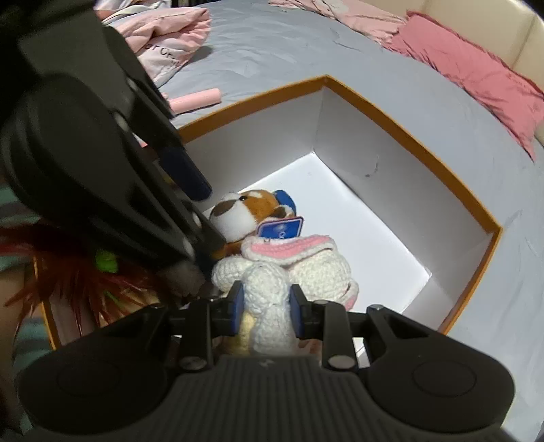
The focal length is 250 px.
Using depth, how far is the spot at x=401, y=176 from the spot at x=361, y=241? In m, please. approximately 0.08 m
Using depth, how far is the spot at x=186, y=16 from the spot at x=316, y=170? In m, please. approximately 0.42 m
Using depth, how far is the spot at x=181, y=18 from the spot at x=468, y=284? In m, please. approximately 0.59 m
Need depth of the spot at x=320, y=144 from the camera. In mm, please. approximately 269 mm
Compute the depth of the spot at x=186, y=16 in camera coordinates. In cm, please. approximately 36 cm
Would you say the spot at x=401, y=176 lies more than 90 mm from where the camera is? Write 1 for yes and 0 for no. 1
